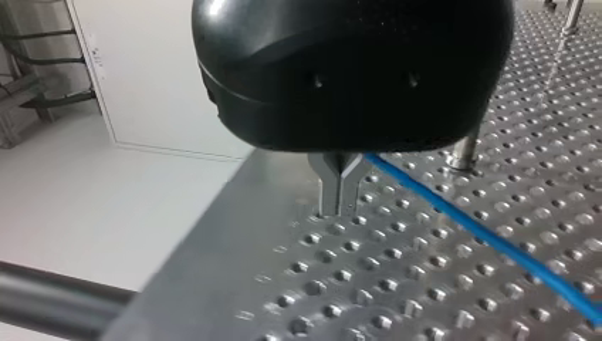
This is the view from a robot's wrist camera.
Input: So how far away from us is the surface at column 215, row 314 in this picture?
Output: 175 millimetres.
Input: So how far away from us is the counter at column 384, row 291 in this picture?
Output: 183 millimetres.
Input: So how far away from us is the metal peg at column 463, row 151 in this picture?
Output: 255 millimetres.
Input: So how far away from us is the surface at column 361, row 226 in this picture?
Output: 219 millimetres.
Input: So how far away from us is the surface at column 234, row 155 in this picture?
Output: 1506 millimetres.
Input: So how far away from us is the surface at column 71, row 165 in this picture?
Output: 1535 millimetres.
